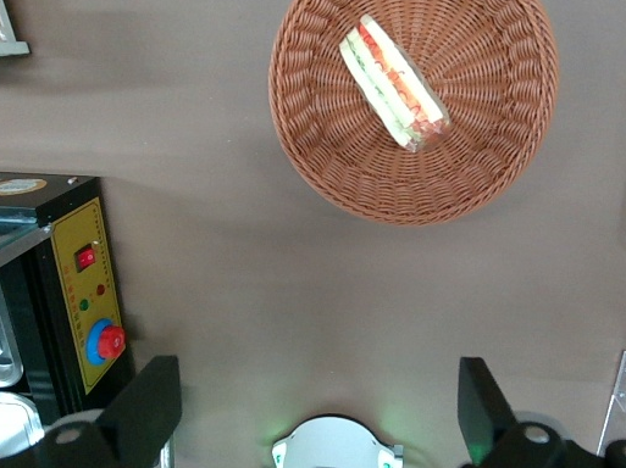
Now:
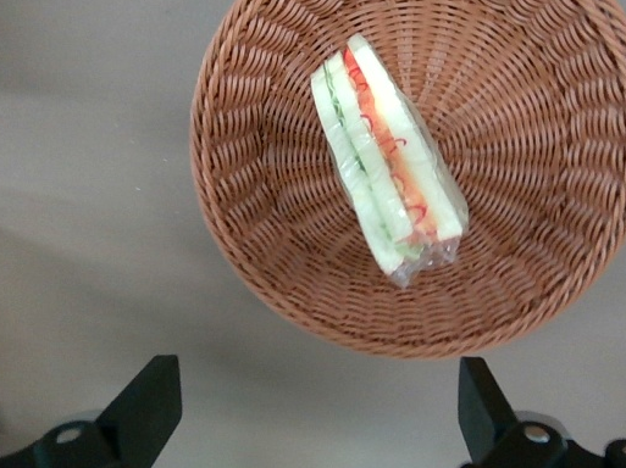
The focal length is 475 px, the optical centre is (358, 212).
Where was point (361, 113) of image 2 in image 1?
[375, 61]
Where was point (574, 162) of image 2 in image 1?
[515, 78]
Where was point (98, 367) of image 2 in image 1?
[209, 277]
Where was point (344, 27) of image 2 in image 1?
[356, 11]
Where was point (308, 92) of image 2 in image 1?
[337, 56]
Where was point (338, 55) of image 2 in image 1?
[355, 29]
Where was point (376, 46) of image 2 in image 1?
[378, 20]
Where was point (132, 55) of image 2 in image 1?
[218, 49]
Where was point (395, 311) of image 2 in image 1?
[413, 196]
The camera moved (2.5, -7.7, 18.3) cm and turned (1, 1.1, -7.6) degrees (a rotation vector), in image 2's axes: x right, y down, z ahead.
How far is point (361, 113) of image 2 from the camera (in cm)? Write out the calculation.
Same point in image 1: (375, 61)
Lens distortion: small
Corrected for the turn = (375, 61) rotated by (-1, -1.1, 7.6) degrees = (385, 73)
Shift in y = 73 - 113 = -40 px
Pixels from centre = 73 - 212 = -139 px
Depth = (focal length · move down - pixels from centre · move ahead) / shift = (475 · (-7.7) - (-139) · 18.3) / (-40) = (-3657.5 - (-2543.7)) / (-40) = -1113.8 / (-40) = 27.8 cm
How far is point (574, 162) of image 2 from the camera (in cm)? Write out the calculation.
Same point in image 1: (515, 78)
Lens distortion: small
Corrected for the turn = (515, 78) rotated by (-1, -1.1, 7.6) degrees = (520, 109)
Shift in x = 520 - 574 = -54 px
Pixels from centre = 520 - 358 = 162 px
Depth = (focal length · move right - pixels from centre · move ahead) / shift = (475 · 2.5 - 162 · 18.3) / (-54) = (1187.5 - 2964.6) / (-54) = -1777.1 / (-54) = 32.9 cm
